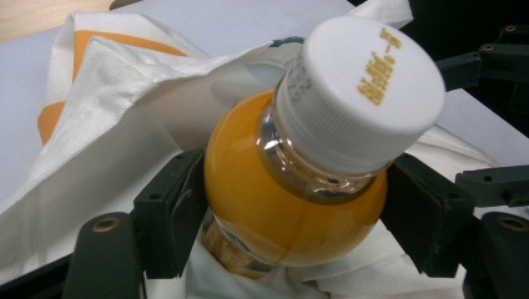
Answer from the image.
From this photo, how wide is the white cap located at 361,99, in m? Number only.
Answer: 0.021
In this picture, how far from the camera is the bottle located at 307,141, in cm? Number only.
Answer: 4.4
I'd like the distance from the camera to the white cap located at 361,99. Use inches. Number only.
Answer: 1.4
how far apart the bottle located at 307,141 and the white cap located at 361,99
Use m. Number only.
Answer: 0.011
